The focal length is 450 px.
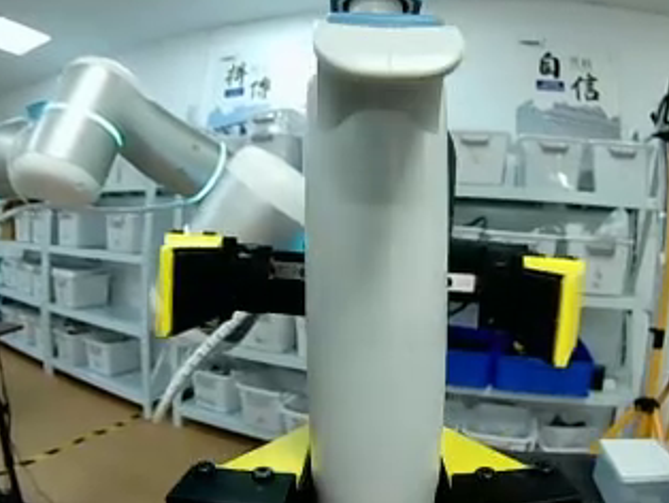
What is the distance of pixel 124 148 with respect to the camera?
1.793 feet

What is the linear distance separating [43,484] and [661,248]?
279.2 centimetres

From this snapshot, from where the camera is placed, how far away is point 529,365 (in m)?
1.619

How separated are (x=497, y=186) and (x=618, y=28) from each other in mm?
1435

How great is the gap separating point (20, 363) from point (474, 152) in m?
3.688

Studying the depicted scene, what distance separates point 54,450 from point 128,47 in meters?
3.135

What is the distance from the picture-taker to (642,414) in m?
1.403

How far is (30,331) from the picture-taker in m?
3.098

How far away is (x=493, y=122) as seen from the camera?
2.273 meters

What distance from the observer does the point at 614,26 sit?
2004mm

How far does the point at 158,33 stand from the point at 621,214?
3346 millimetres

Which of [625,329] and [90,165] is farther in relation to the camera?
[625,329]

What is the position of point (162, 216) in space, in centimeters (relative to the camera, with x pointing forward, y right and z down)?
(265.4, -106.9, -22.2)

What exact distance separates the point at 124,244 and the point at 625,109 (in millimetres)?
2960

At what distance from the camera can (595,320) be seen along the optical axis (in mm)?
2045

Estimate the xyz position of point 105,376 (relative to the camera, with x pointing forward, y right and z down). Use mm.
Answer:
(2685, -1568, 820)

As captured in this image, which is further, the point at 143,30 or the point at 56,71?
the point at 56,71

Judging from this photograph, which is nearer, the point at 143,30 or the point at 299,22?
the point at 299,22

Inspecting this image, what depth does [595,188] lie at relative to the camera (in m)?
1.663

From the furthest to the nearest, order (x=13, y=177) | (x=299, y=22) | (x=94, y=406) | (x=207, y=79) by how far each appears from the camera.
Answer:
(x=207, y=79) > (x=299, y=22) > (x=94, y=406) > (x=13, y=177)

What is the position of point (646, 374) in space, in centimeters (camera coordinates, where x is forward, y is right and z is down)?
(144.6, 124.9, 49.3)

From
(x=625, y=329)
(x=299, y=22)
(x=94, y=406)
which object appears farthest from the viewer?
(x=299, y=22)

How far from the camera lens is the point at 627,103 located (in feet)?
6.536
